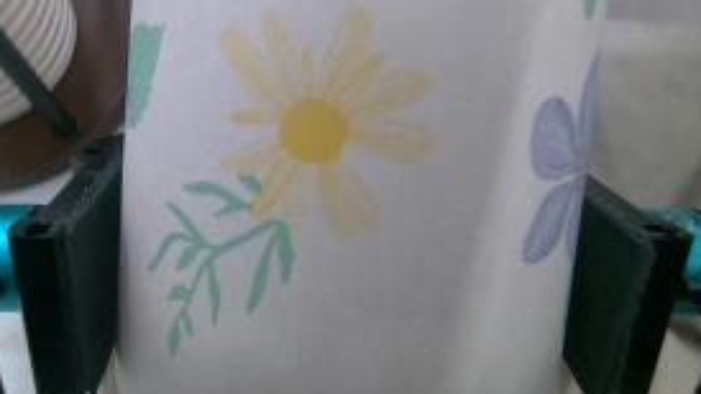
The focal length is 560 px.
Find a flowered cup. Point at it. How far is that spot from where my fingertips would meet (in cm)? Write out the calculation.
Where the fingertips would meet: pixel (318, 200), depth ≈ 11.4 cm
Flowered cup: pixel (331, 126), depth ≈ 4.7 cm
Ahead = object depth − fingertip depth = 4.7 − 11.4 = -6.7 cm
Right of the fingertips ≈ -0.5 cm
Down from the fingertips ≈ -1.1 cm
Distance = √(ahead² + right² + down²) = √((-6.7)² + (-0.5)² + (-1.1)²) = 6.8 cm
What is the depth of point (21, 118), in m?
0.183
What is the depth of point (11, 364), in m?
0.165
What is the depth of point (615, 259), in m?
0.062
